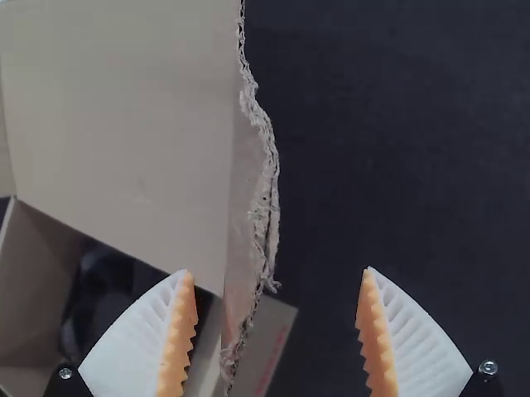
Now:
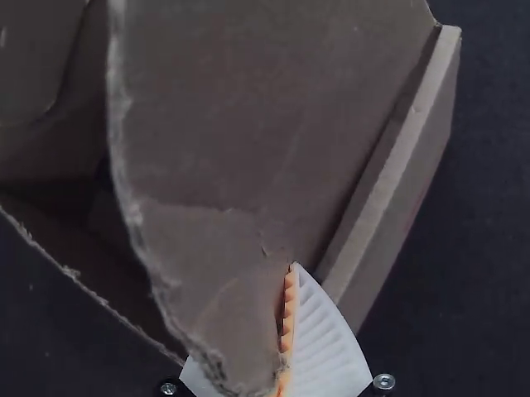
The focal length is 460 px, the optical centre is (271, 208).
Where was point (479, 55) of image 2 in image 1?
[338, 256]
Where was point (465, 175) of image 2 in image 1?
[306, 370]
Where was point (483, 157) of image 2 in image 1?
[323, 356]
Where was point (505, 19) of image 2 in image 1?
[377, 207]
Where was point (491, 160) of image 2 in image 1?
[330, 358]
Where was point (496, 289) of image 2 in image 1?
out of view
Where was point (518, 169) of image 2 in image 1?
[354, 367]
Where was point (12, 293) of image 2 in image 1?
out of view
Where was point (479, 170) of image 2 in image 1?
[318, 367]
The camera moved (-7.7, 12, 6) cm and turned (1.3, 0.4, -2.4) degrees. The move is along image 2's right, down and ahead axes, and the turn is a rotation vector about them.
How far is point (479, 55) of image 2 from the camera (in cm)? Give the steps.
Match in image 1: (338, 256)
Lens distortion: too large to triangulate
Depth ≈ 21.2 cm
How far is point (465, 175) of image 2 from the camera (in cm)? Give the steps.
Match in image 1: (306, 370)
Lens distortion: too large to triangulate
Depth ≈ 19.8 cm
